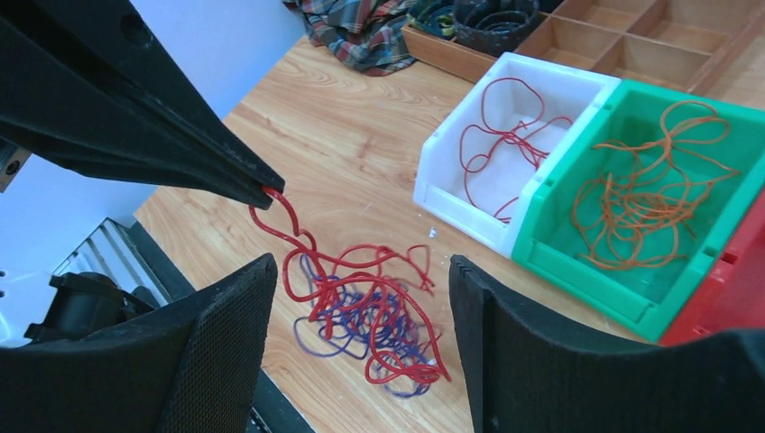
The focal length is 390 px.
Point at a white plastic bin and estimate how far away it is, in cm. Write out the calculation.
Pixel: (575, 90)
Opposite edges: (451, 224), (553, 63)
Size in pixels = sqrt((553 - 451)^2 + (224 - 63)^2) = 191 px
True size ≈ 18.6 cm
Distance from the camera = focal length * true size / size in pixels = 390 * 18.6 / 191 = 38.0 cm
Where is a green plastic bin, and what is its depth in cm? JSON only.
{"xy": [625, 293], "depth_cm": 28.4}
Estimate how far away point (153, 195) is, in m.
0.659
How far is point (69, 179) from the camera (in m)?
0.611
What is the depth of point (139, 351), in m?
0.062
